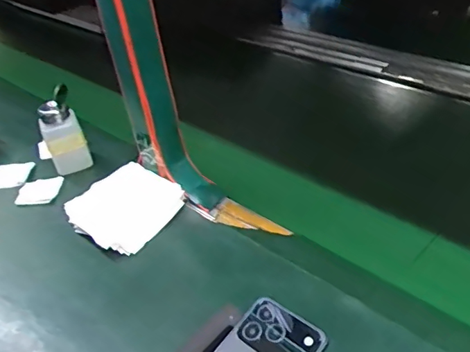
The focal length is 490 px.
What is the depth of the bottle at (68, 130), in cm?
68.2
